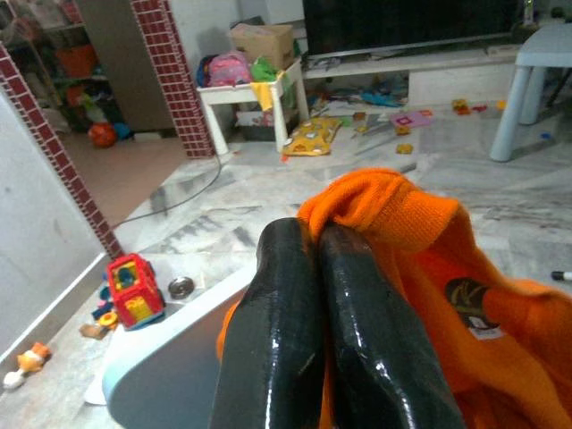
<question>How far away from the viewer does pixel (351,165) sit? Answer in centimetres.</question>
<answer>The depth is 159.6 centimetres.</answer>
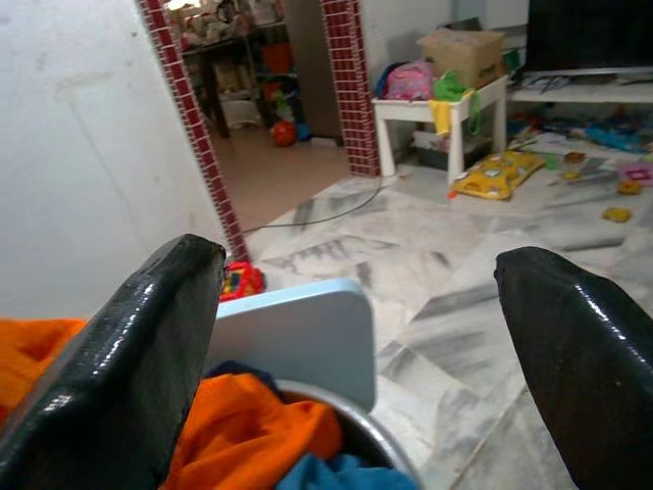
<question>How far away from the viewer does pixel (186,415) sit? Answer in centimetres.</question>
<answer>The depth is 8.1 centimetres.</answer>
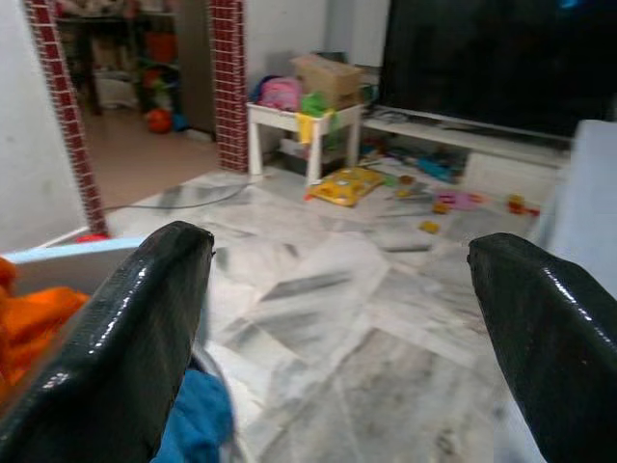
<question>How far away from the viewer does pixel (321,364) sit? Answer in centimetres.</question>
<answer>The depth is 103.0 centimetres.</answer>
